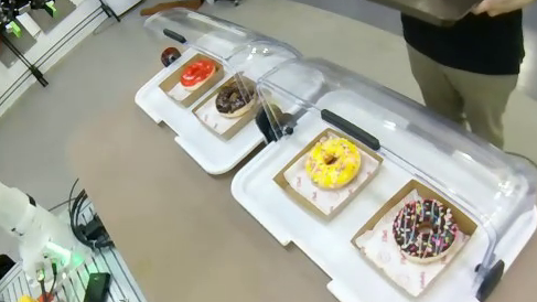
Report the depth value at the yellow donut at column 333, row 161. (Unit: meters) approx. 0.659 m
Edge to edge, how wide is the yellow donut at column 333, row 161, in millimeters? approx. 91 mm
